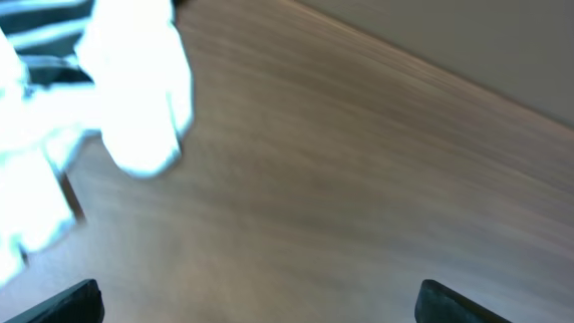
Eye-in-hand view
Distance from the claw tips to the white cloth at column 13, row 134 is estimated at 22 cm.
